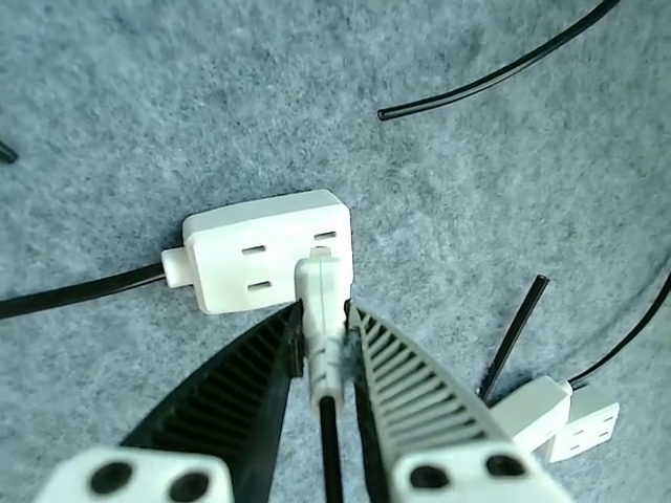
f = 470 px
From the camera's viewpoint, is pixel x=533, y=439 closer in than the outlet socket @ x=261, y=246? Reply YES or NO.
NO.
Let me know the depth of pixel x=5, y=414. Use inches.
5.7 inches.
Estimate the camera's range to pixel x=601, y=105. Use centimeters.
20.4 centimeters.
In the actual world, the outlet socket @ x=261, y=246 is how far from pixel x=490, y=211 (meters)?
0.104 meters.
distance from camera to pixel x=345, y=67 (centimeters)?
14.9 centimeters.
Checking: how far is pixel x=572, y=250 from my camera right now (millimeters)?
233 millimeters.
